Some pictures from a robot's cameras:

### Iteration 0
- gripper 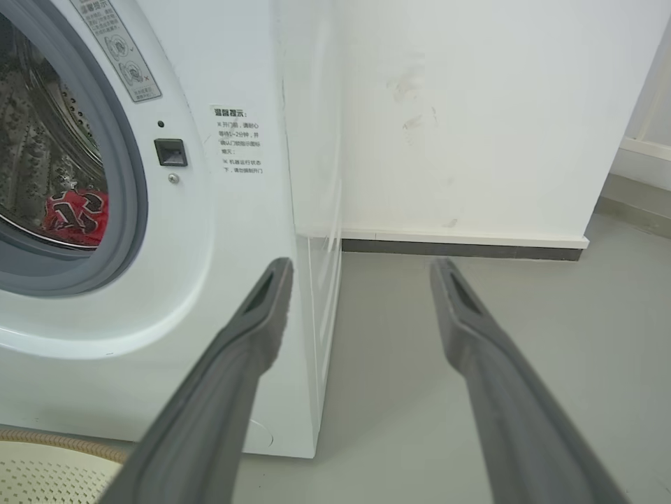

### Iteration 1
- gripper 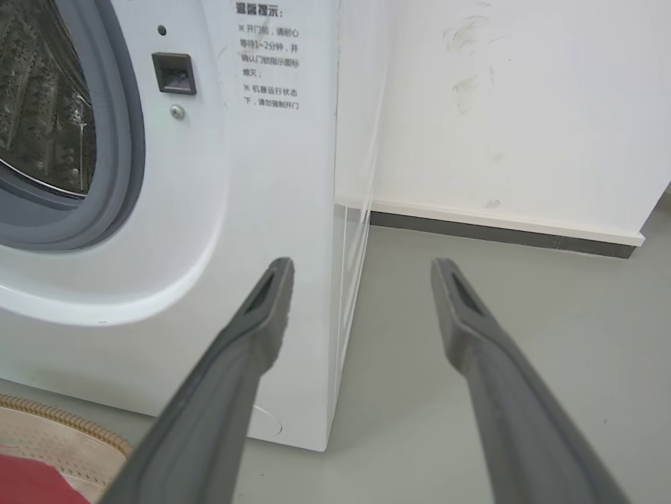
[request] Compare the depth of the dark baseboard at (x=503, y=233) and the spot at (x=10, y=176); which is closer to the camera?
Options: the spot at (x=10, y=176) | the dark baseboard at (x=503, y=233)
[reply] the spot at (x=10, y=176)
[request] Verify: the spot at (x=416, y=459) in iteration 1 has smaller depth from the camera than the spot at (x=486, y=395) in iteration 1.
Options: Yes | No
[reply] No
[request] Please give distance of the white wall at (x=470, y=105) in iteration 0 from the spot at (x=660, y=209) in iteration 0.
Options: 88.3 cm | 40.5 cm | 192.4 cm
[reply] 88.3 cm
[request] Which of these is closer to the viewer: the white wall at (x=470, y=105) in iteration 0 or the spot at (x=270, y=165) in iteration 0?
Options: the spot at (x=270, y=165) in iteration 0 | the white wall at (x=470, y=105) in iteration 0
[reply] the spot at (x=270, y=165) in iteration 0
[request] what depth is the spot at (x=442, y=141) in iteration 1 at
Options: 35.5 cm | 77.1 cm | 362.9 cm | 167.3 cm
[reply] 77.1 cm
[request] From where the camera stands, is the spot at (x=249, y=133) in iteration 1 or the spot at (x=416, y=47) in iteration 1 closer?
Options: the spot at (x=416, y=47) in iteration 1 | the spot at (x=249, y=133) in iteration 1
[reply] the spot at (x=249, y=133) in iteration 1
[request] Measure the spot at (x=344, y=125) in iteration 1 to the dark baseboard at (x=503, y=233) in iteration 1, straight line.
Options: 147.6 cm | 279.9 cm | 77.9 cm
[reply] 77.9 cm
